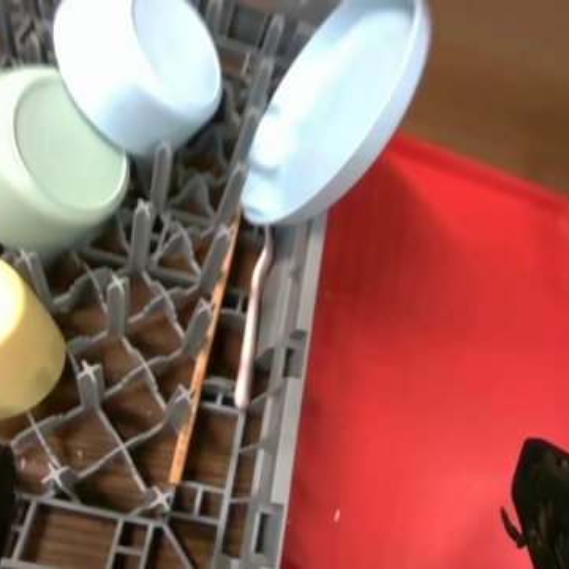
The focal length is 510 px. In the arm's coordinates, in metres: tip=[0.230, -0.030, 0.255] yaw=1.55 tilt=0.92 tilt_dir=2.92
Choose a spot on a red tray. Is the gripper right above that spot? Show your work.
Red tray: at (462, 362)
Going straight down, the gripper lands at: (161, 507)
Offset right in the image ≈ 0.242 m
Offset up in the image ≈ 0.116 m
Image right, in the arm's axes = (cos(yaw), sin(yaw)) = (cos(1.55), sin(1.55)) = (0.021, 1.000)
Image up, in the arm's axes = (-sin(yaw), cos(yaw)) = (-1.000, 0.021)
Move = offset right · image right + offset up · image up = 0.242 · (0.021, 1.000) + 0.116 · (-1.000, 0.021) = (-0.111, 0.244) m
Goal = tip + move = (0.230, -0.030) + (-0.111, 0.244) = (0.119, 0.214) m
Length of the move = √((-0.111)² + 0.244²) = 0.268 m
Lined up (within 0.02 m)? 0.268 ≥ 0.02, so no
